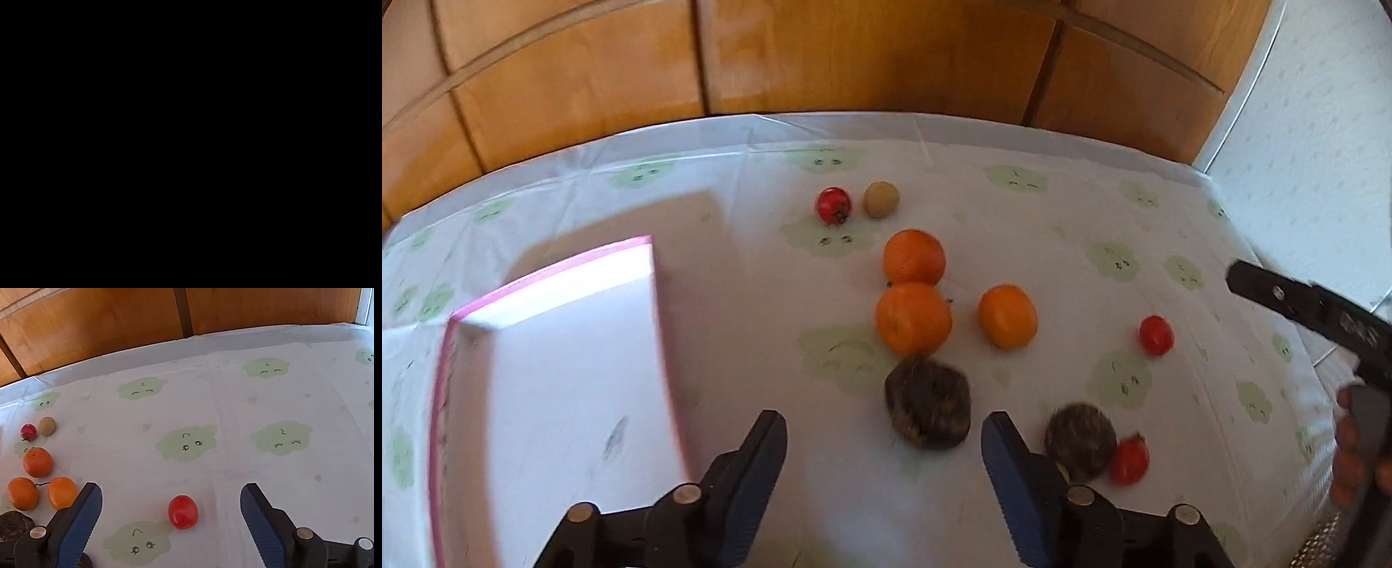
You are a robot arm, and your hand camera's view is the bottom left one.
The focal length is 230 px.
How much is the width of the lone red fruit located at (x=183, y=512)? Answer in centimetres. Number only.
3

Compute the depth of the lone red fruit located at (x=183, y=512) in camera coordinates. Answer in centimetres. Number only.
19

